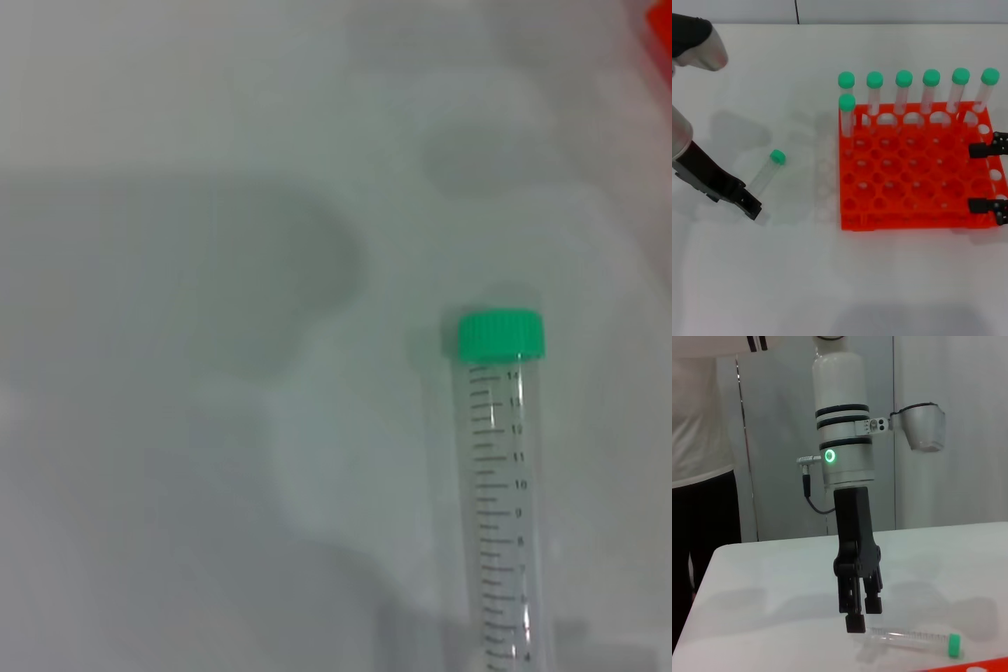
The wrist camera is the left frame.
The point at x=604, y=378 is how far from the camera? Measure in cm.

about 22.4 cm

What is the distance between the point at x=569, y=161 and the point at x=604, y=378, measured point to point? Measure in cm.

about 6.0 cm

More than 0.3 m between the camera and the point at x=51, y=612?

no

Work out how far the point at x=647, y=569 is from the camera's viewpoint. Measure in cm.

about 21.8 cm

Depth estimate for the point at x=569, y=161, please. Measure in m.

about 0.233 m

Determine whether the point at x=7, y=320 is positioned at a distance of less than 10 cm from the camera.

no

